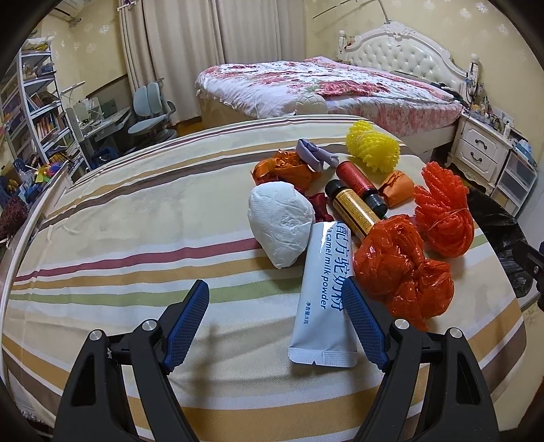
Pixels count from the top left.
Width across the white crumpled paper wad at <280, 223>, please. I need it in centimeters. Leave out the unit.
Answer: 4.3
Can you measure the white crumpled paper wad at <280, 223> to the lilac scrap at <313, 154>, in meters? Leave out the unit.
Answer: 0.104
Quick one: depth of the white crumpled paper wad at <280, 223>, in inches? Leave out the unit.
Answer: 5.1
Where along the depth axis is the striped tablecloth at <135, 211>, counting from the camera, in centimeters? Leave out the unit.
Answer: 21.3
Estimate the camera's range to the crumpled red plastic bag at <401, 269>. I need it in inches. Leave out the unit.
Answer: 3.9
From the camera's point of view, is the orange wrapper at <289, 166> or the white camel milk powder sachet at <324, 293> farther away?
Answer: orange wrapper
